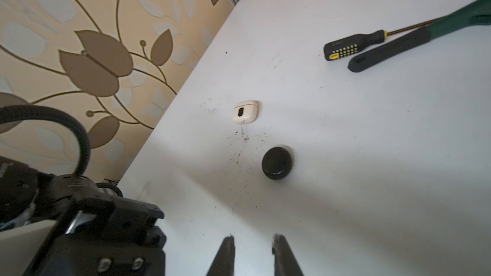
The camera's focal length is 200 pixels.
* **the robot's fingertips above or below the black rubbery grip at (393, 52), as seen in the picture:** below
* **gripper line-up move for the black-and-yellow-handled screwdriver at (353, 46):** 167 mm right, then 60 mm up
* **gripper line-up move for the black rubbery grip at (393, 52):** 211 mm right, then 55 mm up
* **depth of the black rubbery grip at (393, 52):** 297 mm
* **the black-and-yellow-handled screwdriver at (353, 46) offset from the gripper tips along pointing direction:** 289 mm
